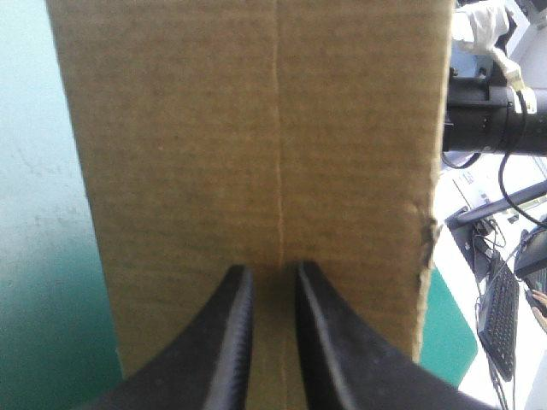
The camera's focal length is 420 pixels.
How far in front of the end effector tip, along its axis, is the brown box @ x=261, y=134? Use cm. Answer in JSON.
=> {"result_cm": 1.0}
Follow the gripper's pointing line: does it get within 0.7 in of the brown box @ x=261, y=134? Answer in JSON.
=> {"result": false}
